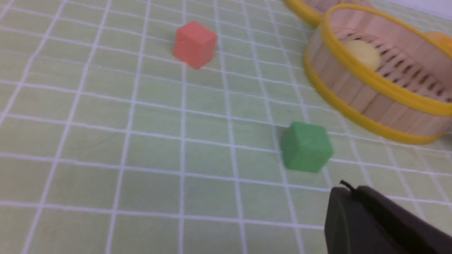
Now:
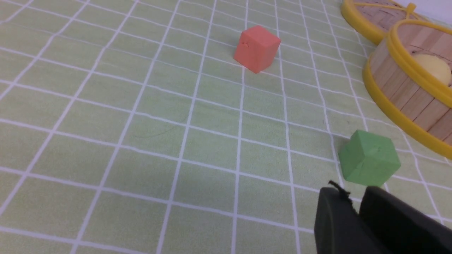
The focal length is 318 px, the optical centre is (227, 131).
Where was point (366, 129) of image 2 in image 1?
[305, 116]
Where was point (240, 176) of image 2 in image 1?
[185, 177]
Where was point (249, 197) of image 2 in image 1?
[195, 197]
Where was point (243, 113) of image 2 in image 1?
[186, 112]
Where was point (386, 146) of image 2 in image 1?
[320, 133]
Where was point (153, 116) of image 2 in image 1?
[91, 126]
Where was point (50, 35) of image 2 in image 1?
out of view
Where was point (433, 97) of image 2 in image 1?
[364, 82]
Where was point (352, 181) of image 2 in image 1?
[293, 169]
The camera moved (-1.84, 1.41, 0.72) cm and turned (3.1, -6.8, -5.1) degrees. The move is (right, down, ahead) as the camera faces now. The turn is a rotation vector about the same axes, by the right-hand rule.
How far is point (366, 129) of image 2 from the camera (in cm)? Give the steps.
In image 1: (305, 116)
Lens distortion: small
Corrected for the turn = (305, 116) rotated by (-3.1, 6.8, 5.1) degrees = (347, 142)
Parallax in x = 347 − 366 = -19 px
Pixels from centre = 347 − 227 = 120 px
Depth = (focal length × move right − pixels from centre × move ahead) ÷ parallax = (318 × (-1.84) − 120 × 0.72) ÷ (-19) = (-585.12 − 86.4) ÷ (-19) = -671.52 ÷ (-19) = 35.3 cm
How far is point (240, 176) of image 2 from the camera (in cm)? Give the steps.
In image 1: (185, 177)
Lens distortion: small
Corrected for the turn = (185, 177) rotated by (-3.1, 6.8, 5.1) degrees = (218, 192)
Parallax in x = 218 − 240 = -22 px
Pixels from centre = 218 − 227 = -9 px
Depth = (focal length × move right − pixels from centre × move ahead) ÷ parallax = (318 × (-1.84) − (-9) × 0.72) ÷ (-22) = (-585.12 − (-6.48)) ÷ (-22) = -578.64 ÷ (-22) = 26.3 cm
